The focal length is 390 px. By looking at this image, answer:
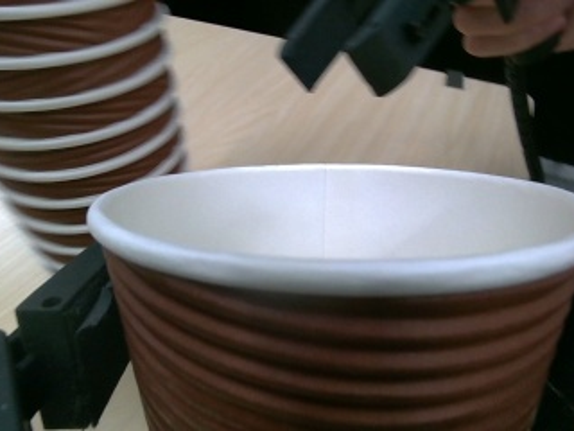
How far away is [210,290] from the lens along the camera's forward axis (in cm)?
4.3

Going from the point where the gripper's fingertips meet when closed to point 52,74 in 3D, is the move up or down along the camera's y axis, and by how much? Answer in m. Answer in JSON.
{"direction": "up", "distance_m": 0.053}

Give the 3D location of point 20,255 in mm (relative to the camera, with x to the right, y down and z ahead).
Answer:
(-174, 26, 250)

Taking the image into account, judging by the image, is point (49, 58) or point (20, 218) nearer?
point (49, 58)

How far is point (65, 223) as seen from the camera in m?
0.164

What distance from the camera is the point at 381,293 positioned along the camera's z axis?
4.0cm

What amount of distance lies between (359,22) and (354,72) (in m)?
0.303

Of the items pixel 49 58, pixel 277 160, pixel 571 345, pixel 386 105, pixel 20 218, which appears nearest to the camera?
pixel 571 345

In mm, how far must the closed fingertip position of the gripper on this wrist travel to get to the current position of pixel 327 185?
17

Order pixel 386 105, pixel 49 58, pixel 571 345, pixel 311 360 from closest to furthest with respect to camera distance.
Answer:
pixel 311 360, pixel 571 345, pixel 49 58, pixel 386 105

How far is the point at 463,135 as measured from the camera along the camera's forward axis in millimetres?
384

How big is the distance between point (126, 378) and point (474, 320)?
0.650ft

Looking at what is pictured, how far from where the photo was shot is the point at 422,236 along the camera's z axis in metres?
0.100

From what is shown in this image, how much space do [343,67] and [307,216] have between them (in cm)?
42.7

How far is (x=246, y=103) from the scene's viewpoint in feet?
1.348

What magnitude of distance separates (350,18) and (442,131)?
233mm

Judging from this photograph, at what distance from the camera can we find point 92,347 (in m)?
0.065

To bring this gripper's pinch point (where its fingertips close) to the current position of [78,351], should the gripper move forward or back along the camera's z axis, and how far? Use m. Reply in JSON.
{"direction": "back", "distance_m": 0.051}

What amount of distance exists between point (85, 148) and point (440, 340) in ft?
0.470

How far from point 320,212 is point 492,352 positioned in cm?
6.7

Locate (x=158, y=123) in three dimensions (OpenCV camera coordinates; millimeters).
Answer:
(-54, -39, 163)

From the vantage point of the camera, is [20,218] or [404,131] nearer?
[20,218]

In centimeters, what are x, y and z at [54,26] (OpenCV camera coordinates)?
(-7.1, -5.8, 11.6)

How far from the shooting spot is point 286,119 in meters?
0.390

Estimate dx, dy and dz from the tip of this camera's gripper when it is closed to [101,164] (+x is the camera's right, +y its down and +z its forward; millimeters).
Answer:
(-81, -28, 37)

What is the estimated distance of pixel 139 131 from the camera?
0.510ft

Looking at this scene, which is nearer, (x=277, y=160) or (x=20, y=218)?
(x=20, y=218)
